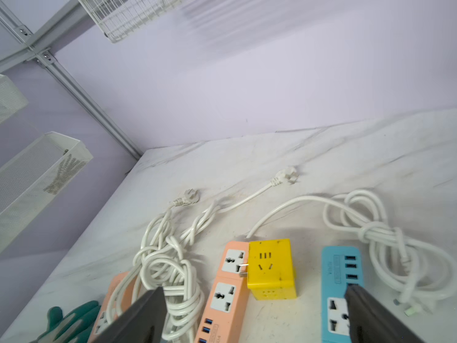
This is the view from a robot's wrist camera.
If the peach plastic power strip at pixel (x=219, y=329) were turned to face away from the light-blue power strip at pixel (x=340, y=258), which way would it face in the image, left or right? left
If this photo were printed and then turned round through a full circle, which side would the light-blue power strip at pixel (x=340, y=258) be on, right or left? right
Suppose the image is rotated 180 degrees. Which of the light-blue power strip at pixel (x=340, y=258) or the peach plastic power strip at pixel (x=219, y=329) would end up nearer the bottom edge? the light-blue power strip
